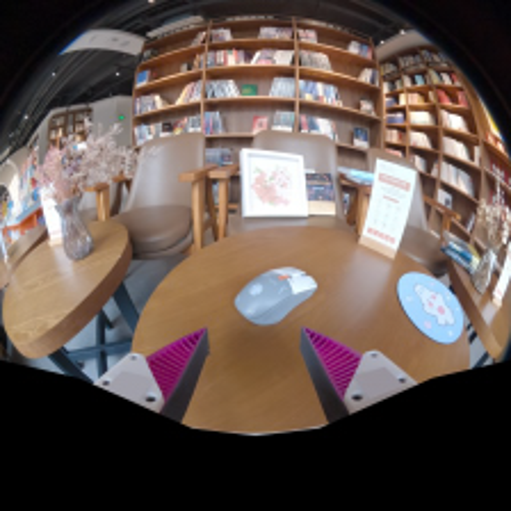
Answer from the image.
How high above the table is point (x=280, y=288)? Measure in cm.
3.8 cm.
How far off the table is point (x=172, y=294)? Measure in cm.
0.0 cm.
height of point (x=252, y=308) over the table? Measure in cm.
1.9 cm.
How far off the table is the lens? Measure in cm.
20.9 cm.
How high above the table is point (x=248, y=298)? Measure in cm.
2.5 cm.
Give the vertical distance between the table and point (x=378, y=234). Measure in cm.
3.7 cm.
